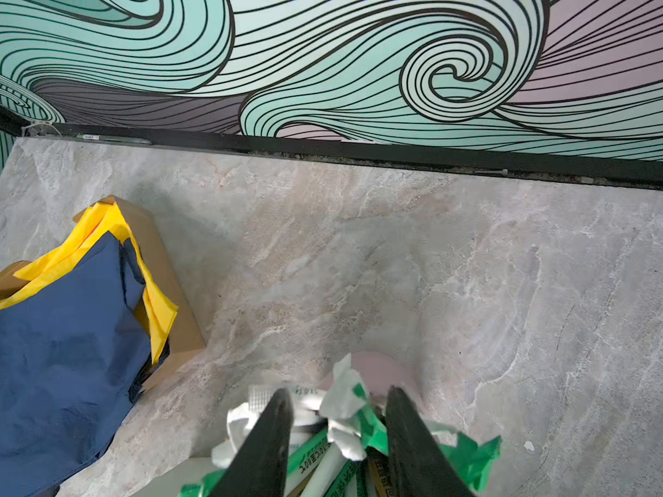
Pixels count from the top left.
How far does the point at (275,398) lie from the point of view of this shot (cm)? 8.4 centimetres
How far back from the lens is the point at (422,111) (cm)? 31.2 centimetres
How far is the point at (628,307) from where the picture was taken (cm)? 26.4 centimetres
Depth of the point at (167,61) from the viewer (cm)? 31.7 centimetres
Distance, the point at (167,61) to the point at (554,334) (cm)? 49.3 centimetres
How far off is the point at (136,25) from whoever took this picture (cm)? 28.1 centimetres
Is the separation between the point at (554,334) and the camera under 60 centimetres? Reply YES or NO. YES
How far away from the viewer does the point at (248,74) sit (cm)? 31.1 centimetres
